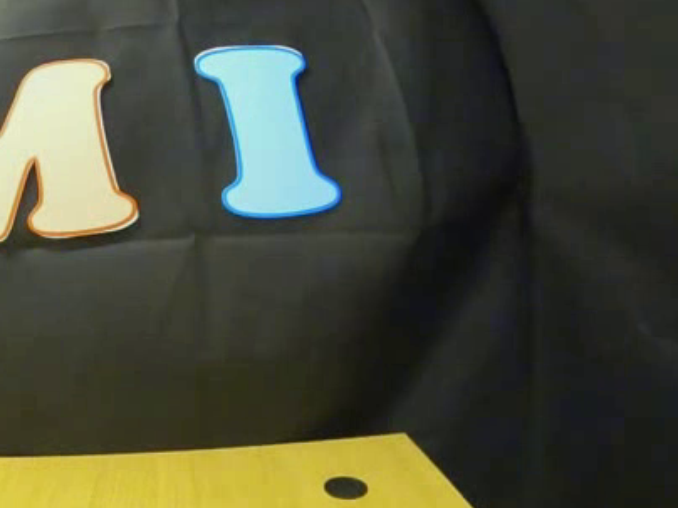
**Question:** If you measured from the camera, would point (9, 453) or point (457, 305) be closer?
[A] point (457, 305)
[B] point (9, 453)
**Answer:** [B]

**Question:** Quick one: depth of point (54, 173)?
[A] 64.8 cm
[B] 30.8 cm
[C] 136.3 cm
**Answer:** [A]

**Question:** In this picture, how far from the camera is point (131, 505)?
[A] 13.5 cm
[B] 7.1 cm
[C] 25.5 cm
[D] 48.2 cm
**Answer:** [D]

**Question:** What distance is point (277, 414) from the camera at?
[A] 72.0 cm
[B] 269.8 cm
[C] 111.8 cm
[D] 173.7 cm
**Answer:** [A]

